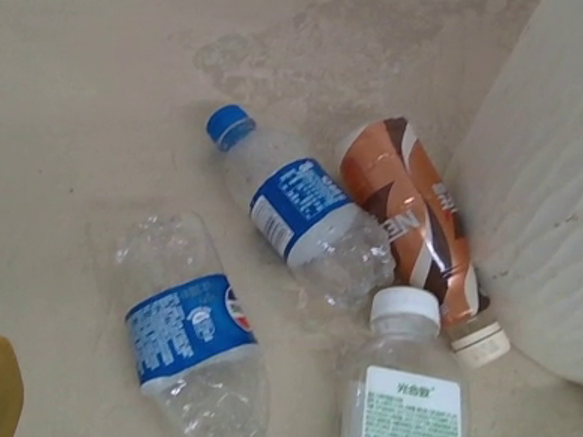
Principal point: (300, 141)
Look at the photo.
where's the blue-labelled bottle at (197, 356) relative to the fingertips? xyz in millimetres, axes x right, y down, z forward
(-53, 75, 202)
